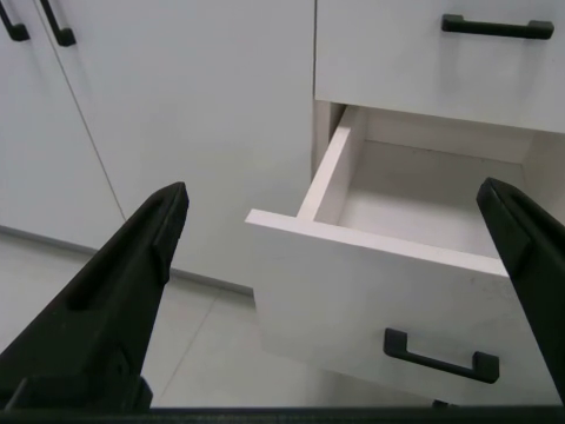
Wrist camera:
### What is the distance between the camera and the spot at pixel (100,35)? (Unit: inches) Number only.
20.4

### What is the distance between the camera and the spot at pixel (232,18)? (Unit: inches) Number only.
17.6

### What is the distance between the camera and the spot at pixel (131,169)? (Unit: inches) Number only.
25.7

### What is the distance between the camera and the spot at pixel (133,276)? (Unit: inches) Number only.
3.6

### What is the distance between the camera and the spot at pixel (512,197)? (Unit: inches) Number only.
4.4

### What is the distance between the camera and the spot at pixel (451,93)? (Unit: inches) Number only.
16.6

